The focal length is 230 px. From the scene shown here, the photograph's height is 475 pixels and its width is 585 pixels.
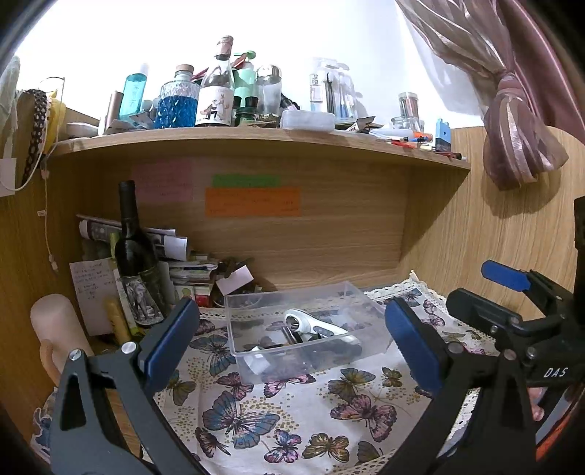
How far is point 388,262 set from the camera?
60.9 centimetres

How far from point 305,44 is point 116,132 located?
487 millimetres

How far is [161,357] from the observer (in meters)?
0.06

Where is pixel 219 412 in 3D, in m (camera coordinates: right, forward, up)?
(-0.094, 0.211, -0.227)

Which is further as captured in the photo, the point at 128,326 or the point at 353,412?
the point at 128,326

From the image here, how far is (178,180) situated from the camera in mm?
418

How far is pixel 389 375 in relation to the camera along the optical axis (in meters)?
0.28

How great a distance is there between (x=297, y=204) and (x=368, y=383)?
0.39 m

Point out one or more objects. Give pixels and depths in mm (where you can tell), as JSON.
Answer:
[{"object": "dark wine bottle", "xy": [134, 252], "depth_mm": 262}, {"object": "butterfly-print cloth", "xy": [293, 413], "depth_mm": 224}, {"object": "pale mug", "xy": [55, 329]}, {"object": "clear plastic box", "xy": [369, 311]}, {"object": "wooden shelf", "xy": [256, 141], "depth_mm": 257}, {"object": "curtain", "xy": [519, 139]}]

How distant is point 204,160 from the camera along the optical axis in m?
0.42

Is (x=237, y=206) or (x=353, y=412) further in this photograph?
(x=237, y=206)

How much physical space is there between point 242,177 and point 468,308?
445 mm

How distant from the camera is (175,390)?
231mm

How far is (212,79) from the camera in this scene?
0.24 meters

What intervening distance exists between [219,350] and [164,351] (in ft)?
1.01

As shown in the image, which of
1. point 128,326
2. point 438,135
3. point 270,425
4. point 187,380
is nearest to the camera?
point 270,425

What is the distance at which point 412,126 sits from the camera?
1.306 ft

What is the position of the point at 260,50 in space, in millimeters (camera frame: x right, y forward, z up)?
(-76, 399, 446)
